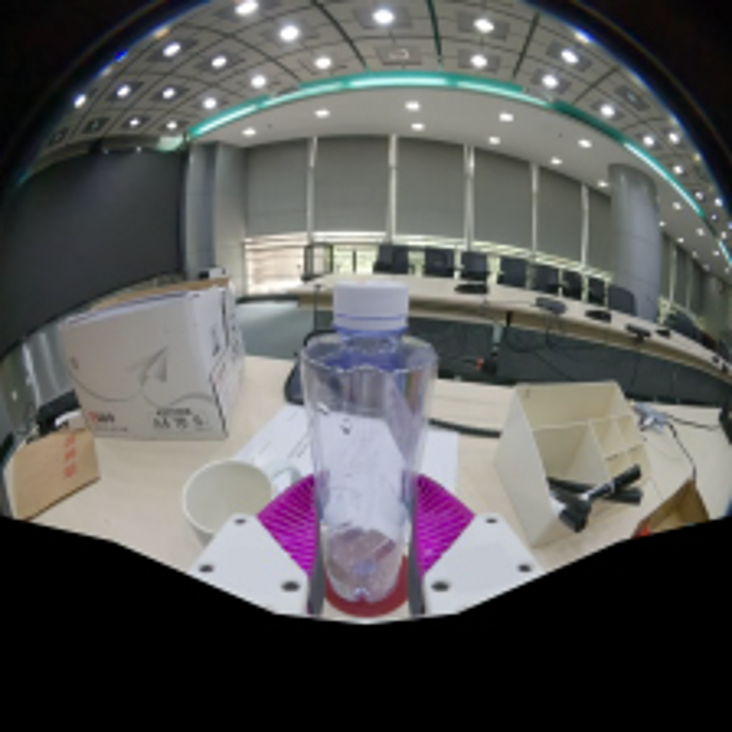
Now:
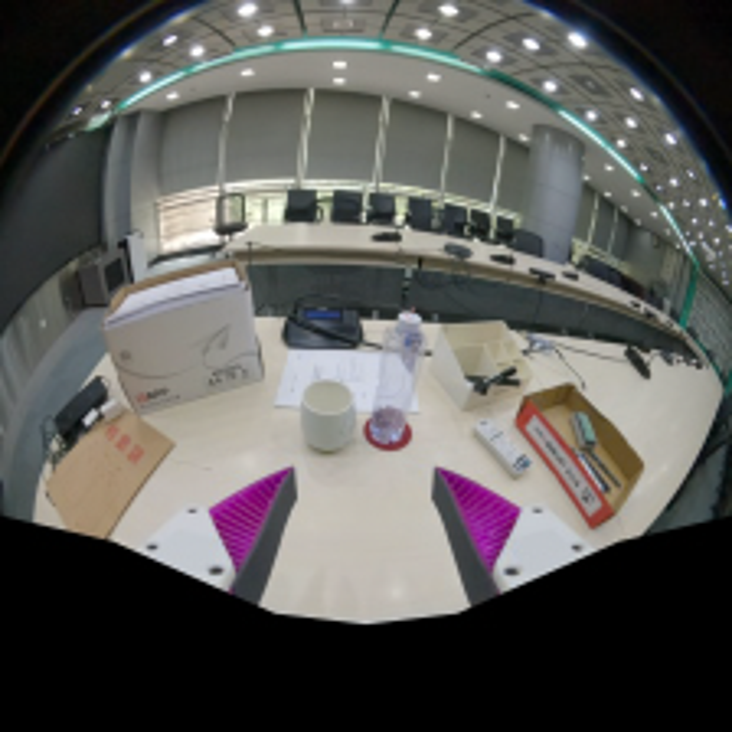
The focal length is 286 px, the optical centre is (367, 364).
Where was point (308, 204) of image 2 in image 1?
[399, 259]
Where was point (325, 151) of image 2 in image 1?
[414, 205]
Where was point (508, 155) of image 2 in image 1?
[591, 206]
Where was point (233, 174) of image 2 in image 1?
[322, 223]
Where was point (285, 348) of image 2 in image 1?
[282, 402]
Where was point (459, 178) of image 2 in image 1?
[548, 234]
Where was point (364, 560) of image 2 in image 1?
out of view
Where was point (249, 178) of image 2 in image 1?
[339, 228]
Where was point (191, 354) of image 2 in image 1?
[129, 380]
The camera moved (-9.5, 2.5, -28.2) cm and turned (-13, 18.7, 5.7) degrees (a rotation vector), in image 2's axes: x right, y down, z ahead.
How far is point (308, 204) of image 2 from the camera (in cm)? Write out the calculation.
Match in image 1: (399, 259)
Lens distortion: too large to triangulate
Depth ~ 398.6 cm
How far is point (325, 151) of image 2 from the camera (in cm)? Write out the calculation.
Match in image 1: (414, 205)
Lens distortion: too large to triangulate
Depth ~ 378.7 cm
